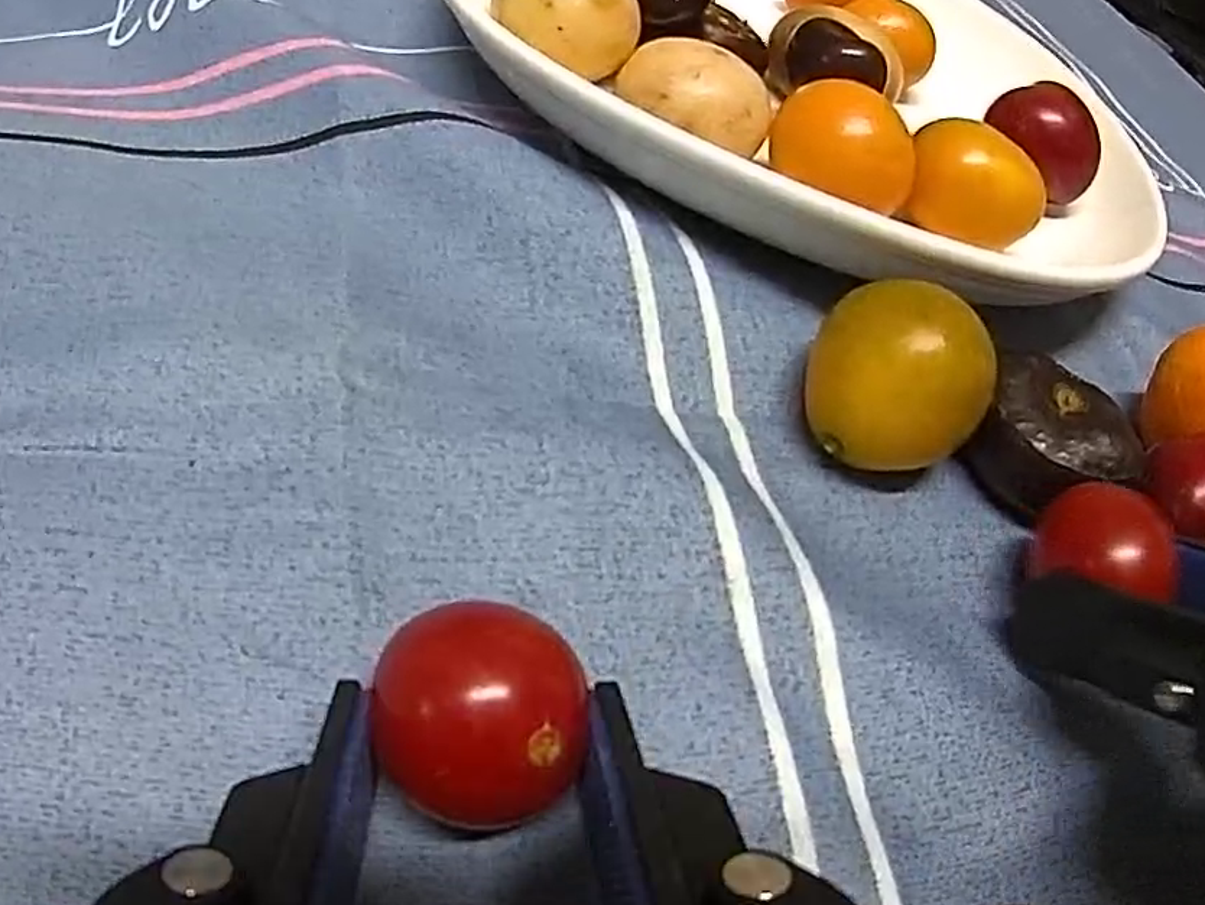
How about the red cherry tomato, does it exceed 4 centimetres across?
No.
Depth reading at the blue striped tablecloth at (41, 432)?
Estimated at 15.0 centimetres.
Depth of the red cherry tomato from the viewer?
That's 10.6 centimetres.
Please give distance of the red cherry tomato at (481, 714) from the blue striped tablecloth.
I get 9.9 centimetres.
